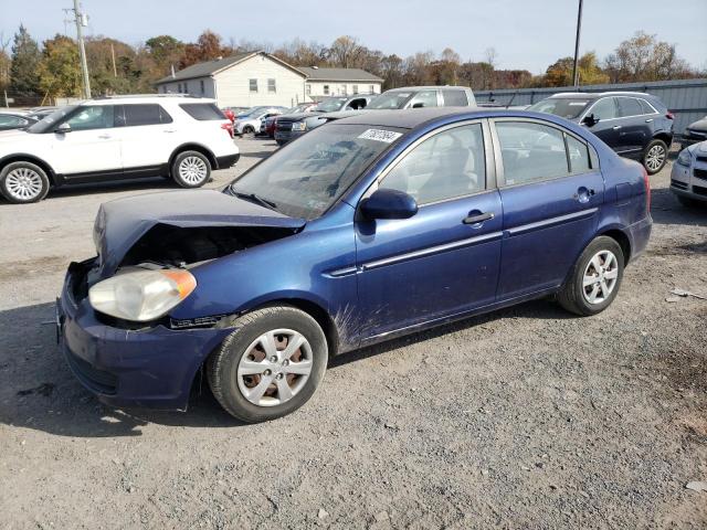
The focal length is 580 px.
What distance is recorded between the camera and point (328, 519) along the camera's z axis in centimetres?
256

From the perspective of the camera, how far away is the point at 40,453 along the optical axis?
3.04 m

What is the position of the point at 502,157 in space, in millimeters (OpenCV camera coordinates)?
(1040, -754, 4078)

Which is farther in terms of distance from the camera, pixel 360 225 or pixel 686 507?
pixel 360 225

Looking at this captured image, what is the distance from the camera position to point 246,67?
56.7 meters

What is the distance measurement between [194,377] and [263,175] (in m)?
1.81

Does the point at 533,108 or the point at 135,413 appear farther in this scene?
the point at 533,108

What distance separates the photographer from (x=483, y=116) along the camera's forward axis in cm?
409

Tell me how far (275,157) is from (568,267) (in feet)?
7.93

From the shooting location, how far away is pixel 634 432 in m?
3.17

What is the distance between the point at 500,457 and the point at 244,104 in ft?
190

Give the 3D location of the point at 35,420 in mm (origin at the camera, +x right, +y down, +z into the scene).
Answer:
(-1814, 886, 3328)

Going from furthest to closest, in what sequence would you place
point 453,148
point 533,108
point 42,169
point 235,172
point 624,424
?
point 235,172, point 533,108, point 42,169, point 453,148, point 624,424

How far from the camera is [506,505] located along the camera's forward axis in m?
2.63

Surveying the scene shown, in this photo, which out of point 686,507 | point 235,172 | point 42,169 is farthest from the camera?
point 235,172

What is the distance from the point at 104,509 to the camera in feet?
8.64

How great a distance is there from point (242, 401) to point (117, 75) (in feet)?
245

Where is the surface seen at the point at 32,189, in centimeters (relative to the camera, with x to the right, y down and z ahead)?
(-562, -133, 1021)

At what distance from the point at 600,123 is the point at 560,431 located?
33.8ft

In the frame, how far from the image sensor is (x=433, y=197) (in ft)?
12.4

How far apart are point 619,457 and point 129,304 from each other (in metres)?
2.60

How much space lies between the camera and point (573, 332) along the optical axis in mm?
4457

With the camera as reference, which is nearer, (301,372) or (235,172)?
(301,372)
